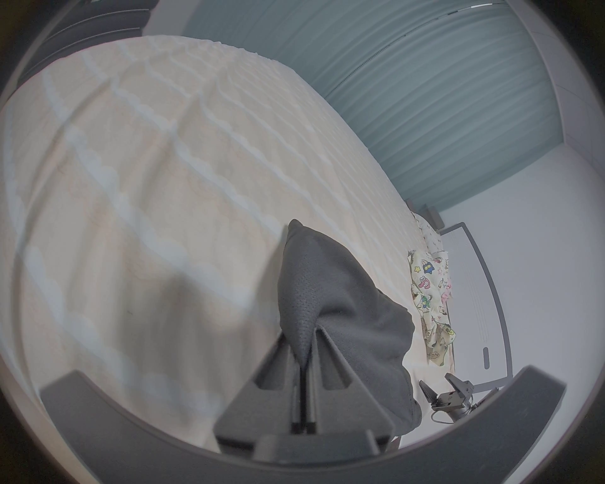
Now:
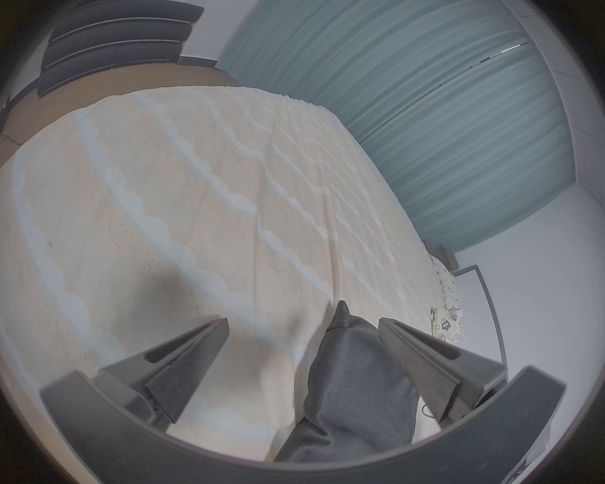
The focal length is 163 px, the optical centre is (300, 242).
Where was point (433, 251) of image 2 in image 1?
[416, 210]
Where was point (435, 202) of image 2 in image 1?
[413, 157]
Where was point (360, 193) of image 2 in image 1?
[290, 103]
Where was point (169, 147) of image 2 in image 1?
out of view
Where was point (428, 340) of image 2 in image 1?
on the gripper
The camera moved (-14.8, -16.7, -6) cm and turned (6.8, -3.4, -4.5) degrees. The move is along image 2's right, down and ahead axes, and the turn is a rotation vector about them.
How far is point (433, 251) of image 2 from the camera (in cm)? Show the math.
Same point in image 1: (416, 210)
Lens distortion: too large to triangulate
Estimated depth ≈ 165.6 cm
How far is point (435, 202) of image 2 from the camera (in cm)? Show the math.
Same point in image 1: (413, 157)
Lens distortion: too large to triangulate
Estimated depth ≈ 130.9 cm
